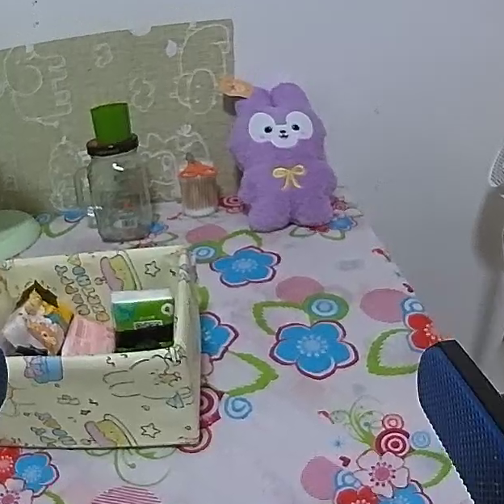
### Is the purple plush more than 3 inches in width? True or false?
true

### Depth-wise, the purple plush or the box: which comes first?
the box

